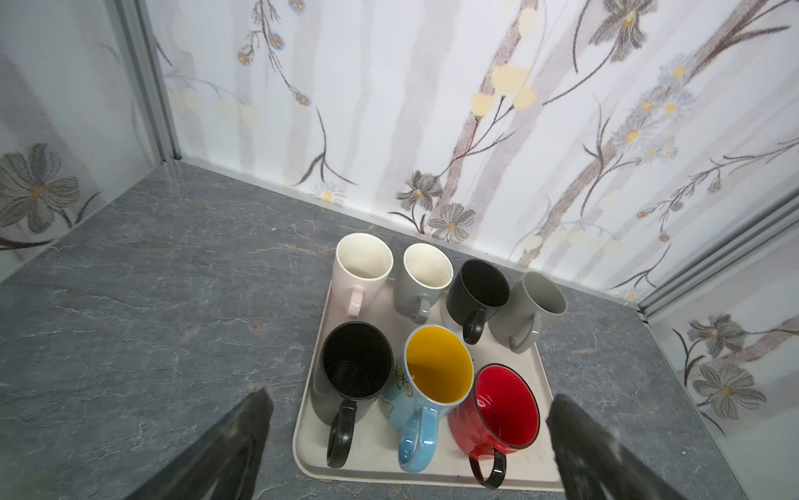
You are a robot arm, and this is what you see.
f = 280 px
<question>Tool tip moves 10 cm along its heading. Still short of the upright black mug at (x=356, y=367) afterwards?</question>
<answer>yep</answer>
<question>Give the fingertip-relative position of the beige tray at (x=311, y=467), gripper frame. Measure in centimetres.</question>
<answer>left by 10.2 cm, down by 24.3 cm, forward by 10.3 cm</answer>
<question>Could you tell me how far to the left or right the upright black mug at (x=356, y=367) is from the fingers, in centimetres?</question>
<answer>left by 6.6 cm</answer>
